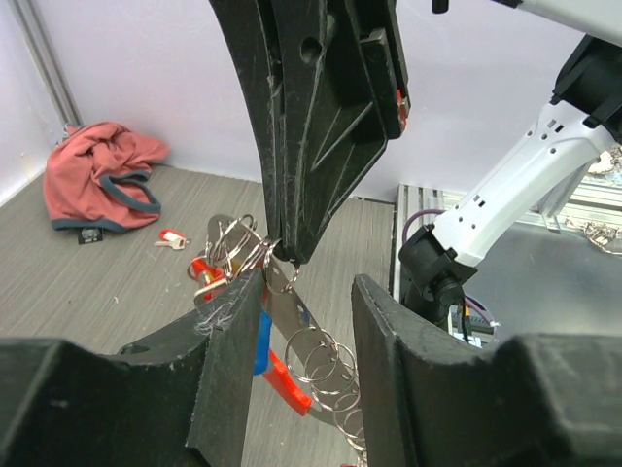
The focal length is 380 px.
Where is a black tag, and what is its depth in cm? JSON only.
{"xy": [89, 233], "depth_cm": 63.4}
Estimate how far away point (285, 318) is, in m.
0.156
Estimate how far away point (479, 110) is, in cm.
65.6
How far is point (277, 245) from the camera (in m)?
0.148
